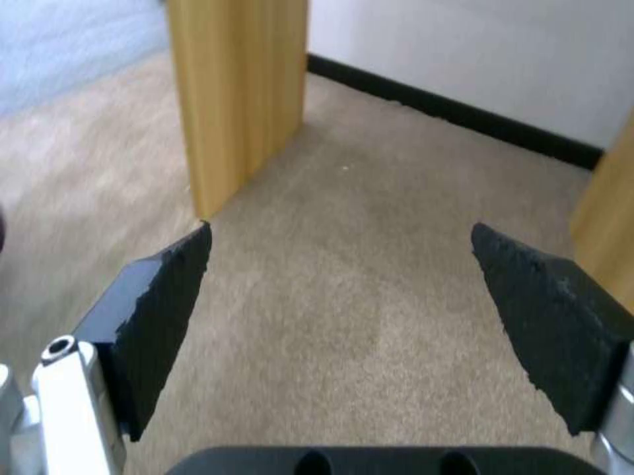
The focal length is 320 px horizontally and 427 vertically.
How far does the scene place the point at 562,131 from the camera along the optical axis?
0.873 metres

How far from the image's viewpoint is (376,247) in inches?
24.50

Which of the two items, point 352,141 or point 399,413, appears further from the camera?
point 352,141

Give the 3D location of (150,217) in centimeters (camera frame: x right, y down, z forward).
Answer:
(-32.3, -2.5, 61.9)

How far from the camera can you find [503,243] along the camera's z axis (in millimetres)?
105

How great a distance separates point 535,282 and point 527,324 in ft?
0.034

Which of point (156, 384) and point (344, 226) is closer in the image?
point (156, 384)

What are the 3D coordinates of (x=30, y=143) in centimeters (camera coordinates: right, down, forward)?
(-64.7, -15.3, 71.8)

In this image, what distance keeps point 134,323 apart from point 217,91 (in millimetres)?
525

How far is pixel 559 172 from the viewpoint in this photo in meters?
0.862

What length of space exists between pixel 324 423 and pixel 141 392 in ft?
1.248

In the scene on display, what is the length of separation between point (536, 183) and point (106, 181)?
3.321 feet

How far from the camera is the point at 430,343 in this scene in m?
0.505

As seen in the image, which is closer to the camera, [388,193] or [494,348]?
[494,348]

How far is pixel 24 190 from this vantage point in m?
0.627

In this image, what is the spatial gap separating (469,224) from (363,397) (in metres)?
0.403

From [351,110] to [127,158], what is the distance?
60.1 cm

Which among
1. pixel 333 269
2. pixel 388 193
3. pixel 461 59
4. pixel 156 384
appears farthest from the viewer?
pixel 461 59

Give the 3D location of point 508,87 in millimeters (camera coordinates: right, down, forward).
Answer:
(527, -306, 887)

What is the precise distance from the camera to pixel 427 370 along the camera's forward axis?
1.563ft

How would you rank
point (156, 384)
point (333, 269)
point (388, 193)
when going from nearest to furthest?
1. point (156, 384)
2. point (333, 269)
3. point (388, 193)

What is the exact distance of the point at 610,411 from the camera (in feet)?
0.230

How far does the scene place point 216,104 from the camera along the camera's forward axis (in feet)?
1.807
